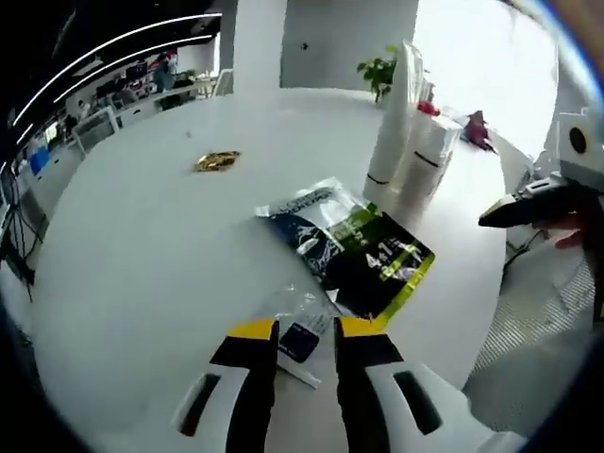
Can you tell if the small gold wrapper at (217, 160) is closer to the camera than the white pump bottle at (427, 151)?
no
In terms of distance to the camera, which is greater: the spot at pixel (260, 127) or the flat sachet pouch at (363, 250)? Reply in plain English.
Depth comparison of the spot at pixel (260, 127) and the flat sachet pouch at (363, 250): the farther is the spot at pixel (260, 127).
How much greater is the camera distance to the white table at (142, 245) than to the spot at pixel (359, 307) in centimeters? Reply in plain English.
Along the optical axis, the white table at (142, 245) is offset behind the spot at pixel (359, 307) by 2.3 centimeters.
Is the spot at pixel (168, 229) at less than 30 centimeters from the camera?
yes
distance camera the tall white tube at (395, 117)
I need it in centimeters. Reply in plain English.
Relative to the camera, the tall white tube at (395, 117) sits at a depth of 15.1 centimeters.
The flat sachet pouch at (363, 250) from the white table at (142, 245), distance in centimeters? Reply in plain English.
In the real scene, the flat sachet pouch at (363, 250) and the white table at (142, 245) are separated by 22.8 centimeters, point to point.
